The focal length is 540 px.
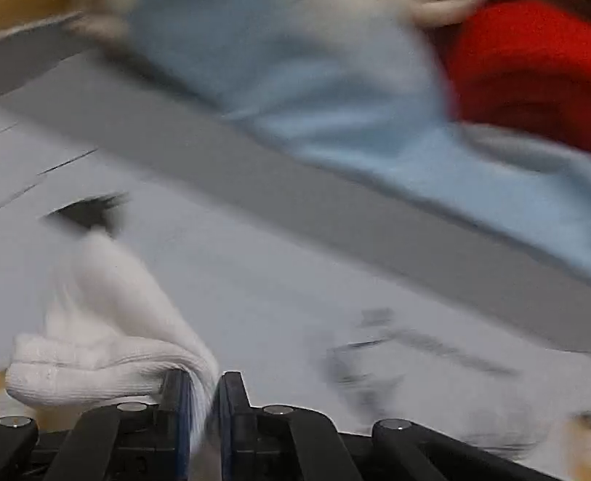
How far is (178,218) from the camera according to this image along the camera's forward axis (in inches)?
18.72

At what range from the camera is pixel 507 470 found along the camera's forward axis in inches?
3.15

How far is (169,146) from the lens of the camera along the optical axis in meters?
0.578

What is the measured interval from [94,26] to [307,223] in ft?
1.714

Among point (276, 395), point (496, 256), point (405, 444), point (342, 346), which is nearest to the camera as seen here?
point (405, 444)

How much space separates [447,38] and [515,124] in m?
0.157

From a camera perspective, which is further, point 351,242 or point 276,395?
point 351,242

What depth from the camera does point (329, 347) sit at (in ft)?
1.319

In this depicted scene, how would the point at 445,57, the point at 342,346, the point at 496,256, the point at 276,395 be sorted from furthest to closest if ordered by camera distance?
the point at 445,57 → the point at 496,256 → the point at 342,346 → the point at 276,395

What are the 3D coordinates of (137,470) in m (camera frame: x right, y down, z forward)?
(-0.029, 0.043, 0.092)

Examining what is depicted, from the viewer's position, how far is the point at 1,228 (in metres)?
0.397

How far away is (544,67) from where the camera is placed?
0.619 m

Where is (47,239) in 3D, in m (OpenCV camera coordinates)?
(-0.198, -0.002, 0.404)

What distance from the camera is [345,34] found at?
0.620m

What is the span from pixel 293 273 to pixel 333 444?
1.218ft

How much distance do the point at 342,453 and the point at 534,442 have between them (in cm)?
36.2

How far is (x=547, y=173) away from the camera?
2.224ft

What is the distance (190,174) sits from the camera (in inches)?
21.47

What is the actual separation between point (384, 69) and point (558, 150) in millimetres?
263

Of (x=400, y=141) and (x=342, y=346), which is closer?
(x=342, y=346)

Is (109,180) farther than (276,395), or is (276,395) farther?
(109,180)

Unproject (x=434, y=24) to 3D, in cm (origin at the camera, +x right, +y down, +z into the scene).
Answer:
(19.9, -29.4, 69.2)

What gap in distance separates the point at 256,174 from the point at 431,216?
0.208m
